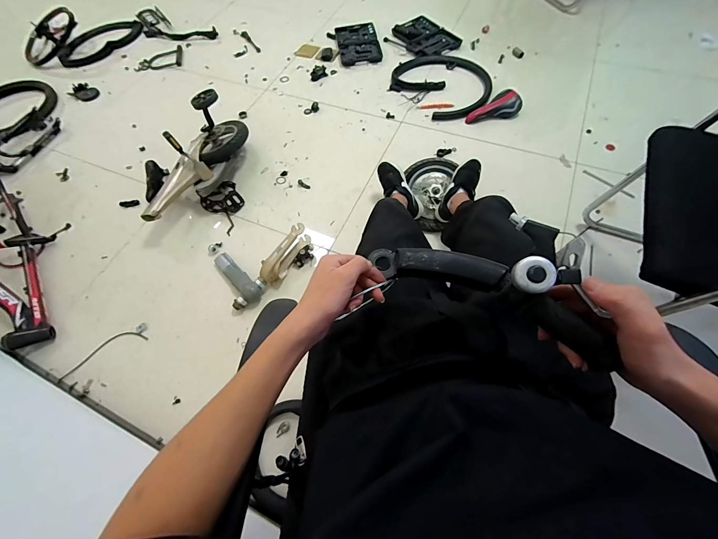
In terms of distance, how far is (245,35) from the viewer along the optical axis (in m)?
1.854

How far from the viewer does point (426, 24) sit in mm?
1758

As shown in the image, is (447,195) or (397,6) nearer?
(447,195)

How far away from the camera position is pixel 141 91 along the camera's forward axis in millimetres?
1693

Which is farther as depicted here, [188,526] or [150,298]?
[150,298]

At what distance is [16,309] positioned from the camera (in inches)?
41.34

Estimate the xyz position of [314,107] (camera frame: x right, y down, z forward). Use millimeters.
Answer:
(-224, -807, 1523)

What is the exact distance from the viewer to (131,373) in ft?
3.264

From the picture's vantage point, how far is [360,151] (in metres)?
1.387

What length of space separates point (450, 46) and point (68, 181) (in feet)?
6.715

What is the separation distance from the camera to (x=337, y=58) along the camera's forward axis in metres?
1.690

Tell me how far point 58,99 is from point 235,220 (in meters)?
1.413

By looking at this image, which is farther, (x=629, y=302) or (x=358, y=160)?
(x=358, y=160)

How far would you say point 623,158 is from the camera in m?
1.309

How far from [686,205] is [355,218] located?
92.9 cm

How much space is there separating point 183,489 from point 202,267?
1.034 meters

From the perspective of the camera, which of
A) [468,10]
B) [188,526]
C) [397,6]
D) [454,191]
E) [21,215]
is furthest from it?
[397,6]

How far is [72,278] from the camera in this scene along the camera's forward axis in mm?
1165

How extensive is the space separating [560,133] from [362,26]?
1278mm

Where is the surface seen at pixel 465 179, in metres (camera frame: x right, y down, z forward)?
(0.377, -0.318, 1.075)

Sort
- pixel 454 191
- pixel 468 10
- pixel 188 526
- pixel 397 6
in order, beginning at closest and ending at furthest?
pixel 188 526
pixel 454 191
pixel 468 10
pixel 397 6

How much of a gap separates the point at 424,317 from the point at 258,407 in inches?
9.74

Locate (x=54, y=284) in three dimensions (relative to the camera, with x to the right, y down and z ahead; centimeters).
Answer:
(-114.2, 5.6, 114.3)
